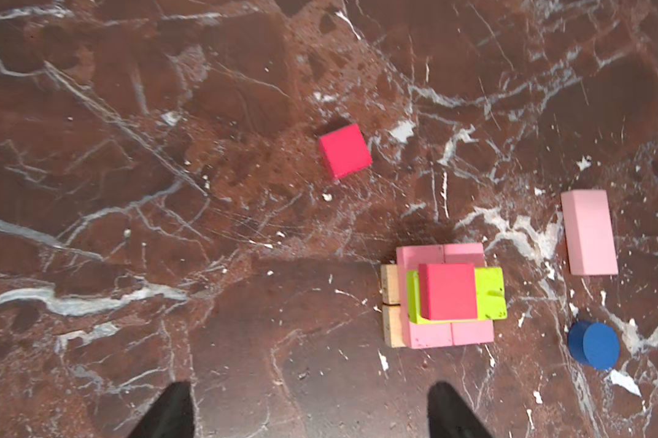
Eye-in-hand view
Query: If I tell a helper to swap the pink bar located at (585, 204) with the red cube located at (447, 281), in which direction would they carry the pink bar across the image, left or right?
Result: left
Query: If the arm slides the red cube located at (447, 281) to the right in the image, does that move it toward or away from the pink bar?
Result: toward
